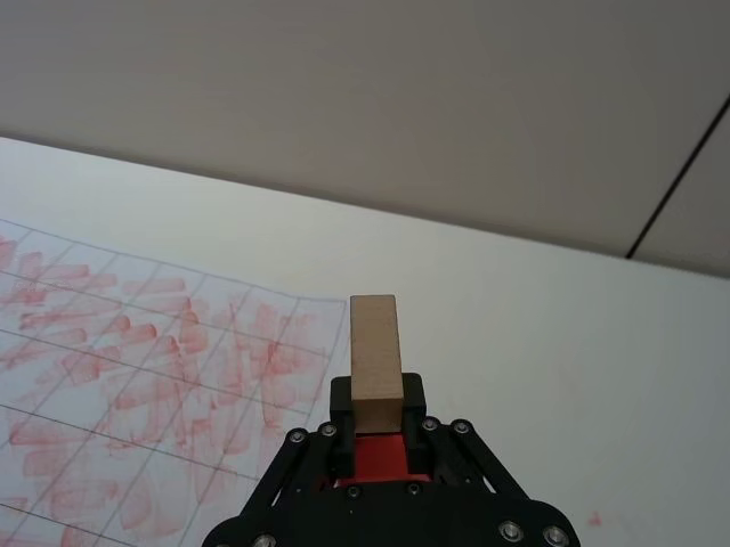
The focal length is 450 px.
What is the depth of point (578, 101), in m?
0.289
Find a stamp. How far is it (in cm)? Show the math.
Position in the image: (376, 349)
Edge pixels: (371, 295), (379, 432)
Apparent span = sqrt((379 - 371)^2 + (432 - 295)^2) = 137 px
Real span ≈ 5.2 cm
Distance from the camera = focal length * real span / apparent span = 450 * 5.2 / 137 = 17.1 cm
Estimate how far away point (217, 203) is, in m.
0.359
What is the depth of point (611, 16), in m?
0.253
